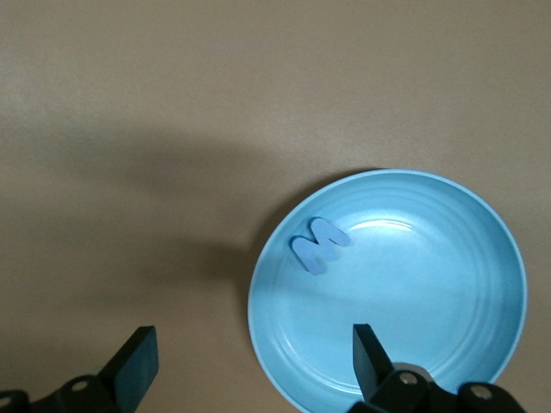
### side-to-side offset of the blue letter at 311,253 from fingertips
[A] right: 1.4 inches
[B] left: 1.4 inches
[A]

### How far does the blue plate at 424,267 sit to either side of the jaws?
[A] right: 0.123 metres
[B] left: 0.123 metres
[A]

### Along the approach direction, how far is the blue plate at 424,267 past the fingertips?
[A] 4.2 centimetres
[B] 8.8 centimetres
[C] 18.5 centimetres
[B]

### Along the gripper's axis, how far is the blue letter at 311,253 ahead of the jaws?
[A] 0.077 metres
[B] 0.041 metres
[A]

